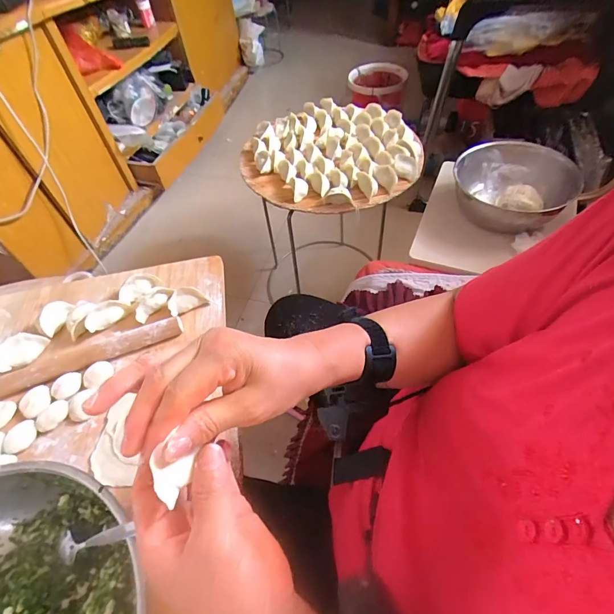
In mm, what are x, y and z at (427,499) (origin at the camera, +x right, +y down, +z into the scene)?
(94, 150, 295)

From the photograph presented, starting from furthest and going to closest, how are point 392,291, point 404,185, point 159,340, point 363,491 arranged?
point 404,185, point 392,291, point 159,340, point 363,491

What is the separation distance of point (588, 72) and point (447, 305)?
115.3 centimetres

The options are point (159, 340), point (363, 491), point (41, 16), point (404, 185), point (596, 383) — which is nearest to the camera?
point (596, 383)

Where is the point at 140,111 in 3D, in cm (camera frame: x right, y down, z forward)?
(-62.4, -73.3, 141.4)

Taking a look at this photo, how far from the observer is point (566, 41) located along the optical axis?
1062 mm

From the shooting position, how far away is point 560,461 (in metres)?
0.20

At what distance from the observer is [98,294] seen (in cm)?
60.8

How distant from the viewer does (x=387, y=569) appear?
307 mm

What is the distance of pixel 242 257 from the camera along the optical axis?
134.9 centimetres

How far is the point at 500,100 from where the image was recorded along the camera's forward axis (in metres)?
1.11

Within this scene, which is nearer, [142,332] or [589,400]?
[589,400]

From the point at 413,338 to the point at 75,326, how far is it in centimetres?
46.9

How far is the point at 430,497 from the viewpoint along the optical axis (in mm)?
292

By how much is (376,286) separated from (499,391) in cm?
45.4

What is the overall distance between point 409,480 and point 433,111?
1260 mm

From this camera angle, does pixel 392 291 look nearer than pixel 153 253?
Yes

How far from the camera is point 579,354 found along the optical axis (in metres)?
0.21

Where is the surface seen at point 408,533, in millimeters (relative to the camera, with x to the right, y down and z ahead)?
(81, 180, 301)

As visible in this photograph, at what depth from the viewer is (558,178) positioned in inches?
28.51

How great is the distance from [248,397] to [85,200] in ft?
4.38

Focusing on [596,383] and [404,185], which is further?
[404,185]

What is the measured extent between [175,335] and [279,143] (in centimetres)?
59.0
